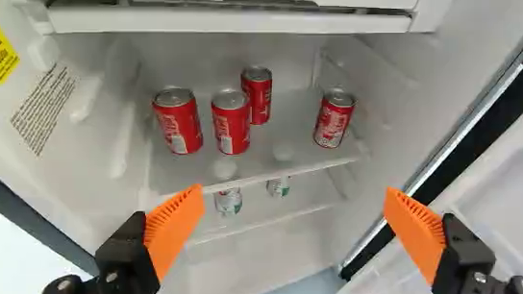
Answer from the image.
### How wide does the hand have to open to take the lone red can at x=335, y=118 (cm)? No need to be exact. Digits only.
5

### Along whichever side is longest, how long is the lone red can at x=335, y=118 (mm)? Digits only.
111

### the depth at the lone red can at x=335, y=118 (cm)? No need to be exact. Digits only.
39

